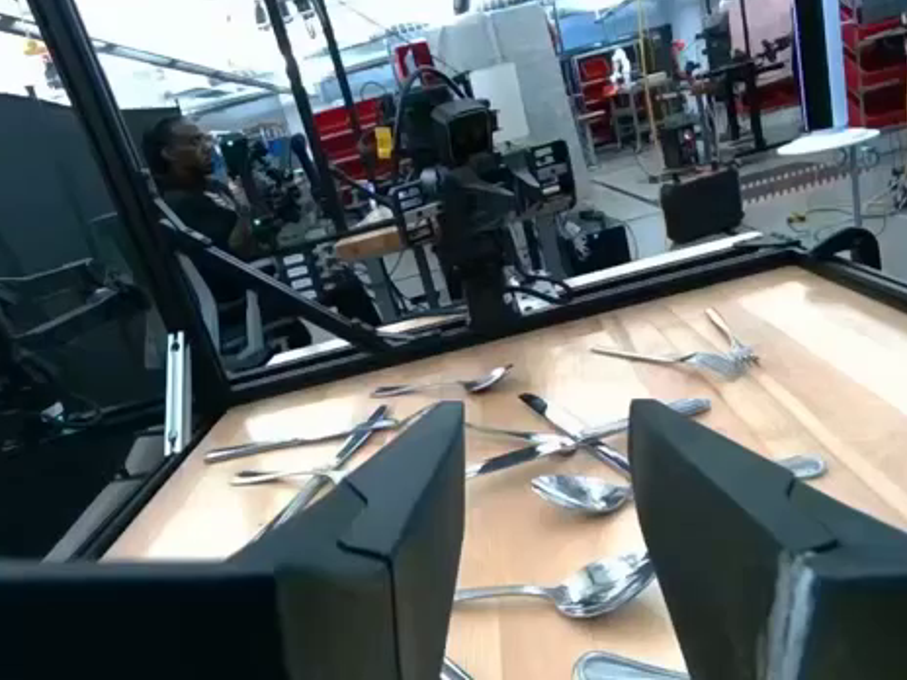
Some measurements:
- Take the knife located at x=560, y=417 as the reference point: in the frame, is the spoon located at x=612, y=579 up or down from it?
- down
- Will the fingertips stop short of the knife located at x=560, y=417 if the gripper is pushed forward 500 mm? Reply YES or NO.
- NO
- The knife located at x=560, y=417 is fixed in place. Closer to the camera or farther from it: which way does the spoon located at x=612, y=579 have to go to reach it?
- farther
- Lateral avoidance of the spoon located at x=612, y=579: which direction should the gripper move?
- left
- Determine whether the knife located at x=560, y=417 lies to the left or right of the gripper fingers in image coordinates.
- right
